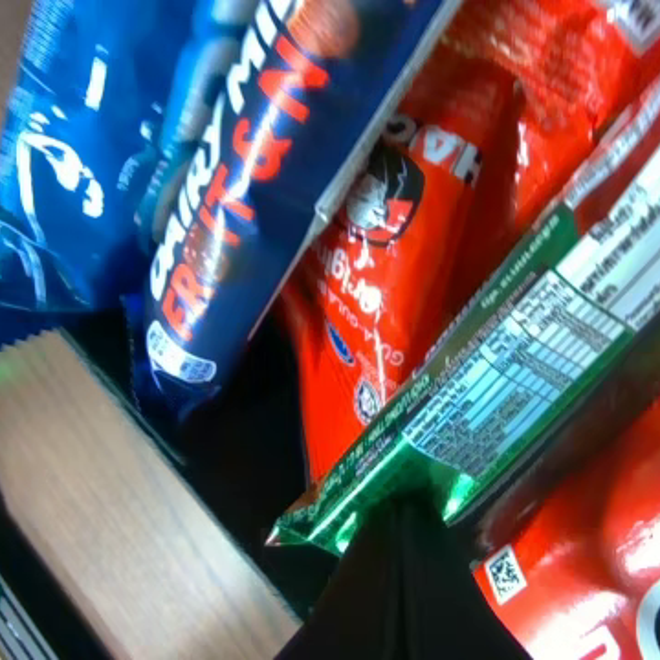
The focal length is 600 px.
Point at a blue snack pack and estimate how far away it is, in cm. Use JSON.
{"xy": [334, 54], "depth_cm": 7.6}
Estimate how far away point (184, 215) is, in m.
0.098
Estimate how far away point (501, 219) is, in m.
0.090
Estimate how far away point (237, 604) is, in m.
0.259
